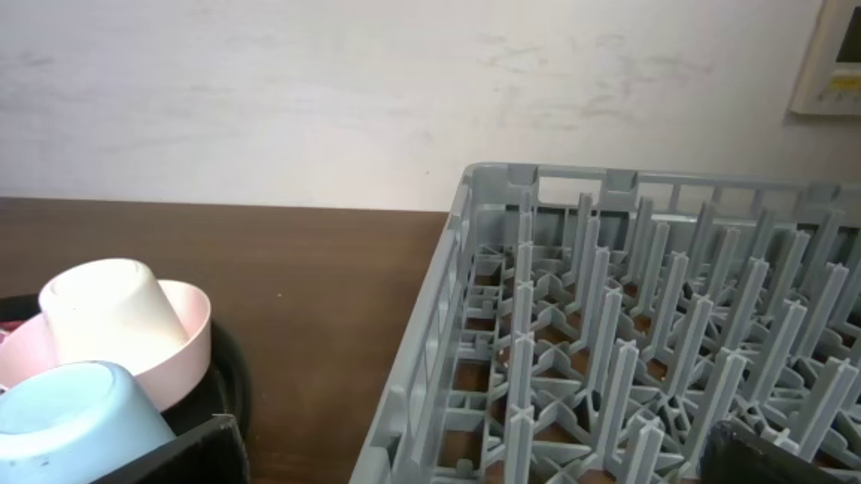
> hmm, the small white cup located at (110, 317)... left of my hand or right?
left
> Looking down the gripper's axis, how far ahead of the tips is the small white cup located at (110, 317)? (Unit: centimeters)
17.4
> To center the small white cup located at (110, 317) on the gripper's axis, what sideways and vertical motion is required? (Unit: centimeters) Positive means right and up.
(-21.7, -7.6)
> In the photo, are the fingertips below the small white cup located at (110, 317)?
yes
